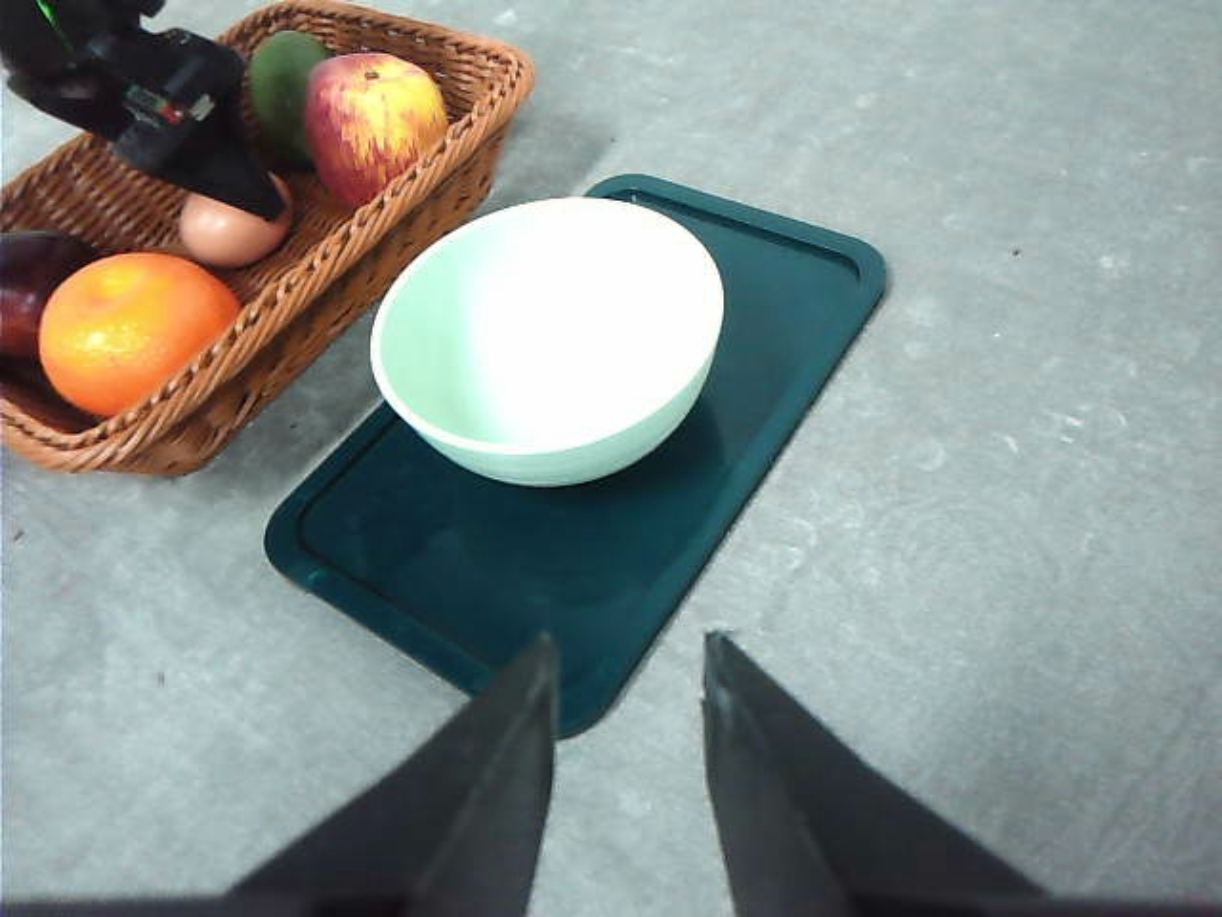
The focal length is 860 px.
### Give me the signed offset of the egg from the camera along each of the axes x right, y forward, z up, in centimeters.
(-19.3, 41.5, 10.4)

